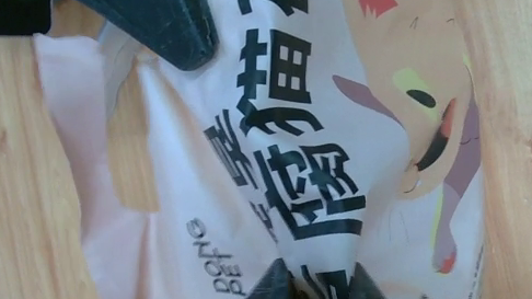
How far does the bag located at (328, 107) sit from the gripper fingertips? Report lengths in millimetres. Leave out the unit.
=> 51
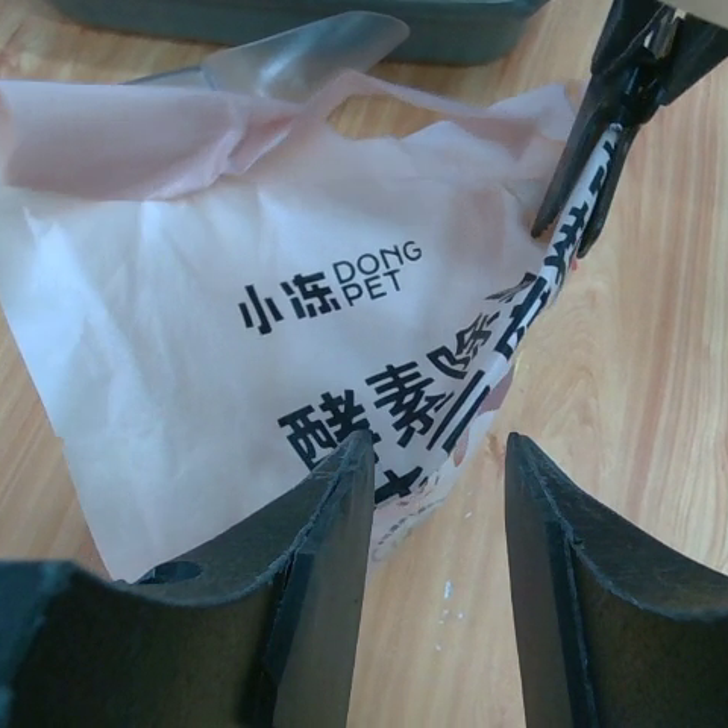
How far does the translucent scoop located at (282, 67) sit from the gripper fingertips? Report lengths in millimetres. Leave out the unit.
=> 295
